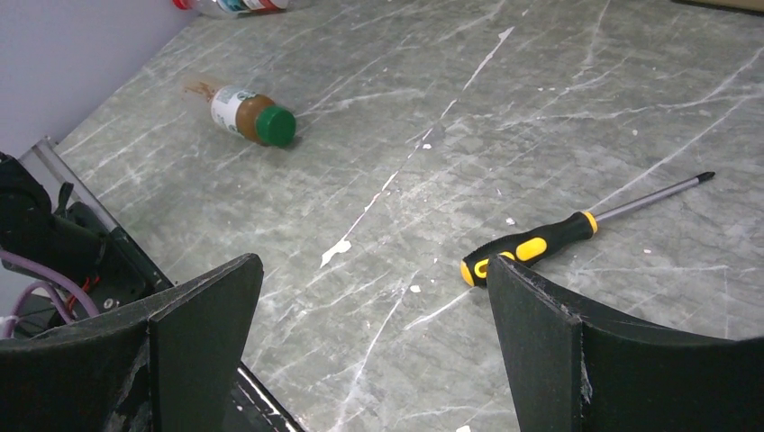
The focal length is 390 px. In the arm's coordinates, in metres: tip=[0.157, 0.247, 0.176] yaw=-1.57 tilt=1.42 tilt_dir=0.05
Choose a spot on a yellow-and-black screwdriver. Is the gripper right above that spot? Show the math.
Yellow-and-black screwdriver: at (526, 247)
Where the gripper would land: (451, 351)
Gap right in the image ≈ 0.063 m
Gap up in the image ≈ 0.063 m
Image right, in the arm's axes = (cos(yaw), sin(yaw)) = (cos(-1.57), sin(-1.57)) = (0.001, -1.000)
Image up, in the arm's axes = (-sin(yaw), cos(yaw)) = (1.000, 0.001)
Move = gap right × image right + gap up × image up = 0.063 × (0.001, -1.000) + 0.063 × (1.000, 0.001) = (0.063, -0.063) m
New position = tip + move = (0.157, 0.247) + (0.063, -0.063) = (0.220, 0.184) m
Distance to move = √(0.063² + (-0.063)²) = 0.089 m
Lined up (within 0.02 m)? 0.089 ≥ 0.02, so no
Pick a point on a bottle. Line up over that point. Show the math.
Bottle: at (248, 114)
Where the gripper would land: (451, 351)
Gap right in the image ≈ -0.183 m
Gap up in the image ≈ 0.236 m
Image right, in the arm's axes = (cos(yaw), sin(yaw)) = (cos(-1.57), sin(-1.57)) = (0.001, -1.000)
Image up, in the arm's axes = (-sin(yaw), cos(yaw)) = (1.000, 0.001)
Move = gap right × image right + gap up × image up = -0.183 × (0.001, -1.000) + 0.236 × (1.000, 0.001) = (0.236, 0.183) m
New position = tip + move = (0.157, 0.247) + (0.236, 0.183) = (0.393, 0.430) m
Distance to move = √(0.236² + 0.183²) = 0.299 m
Lined up to begin with (within 0.02 m)? 0.299 ≥ 0.02, so no
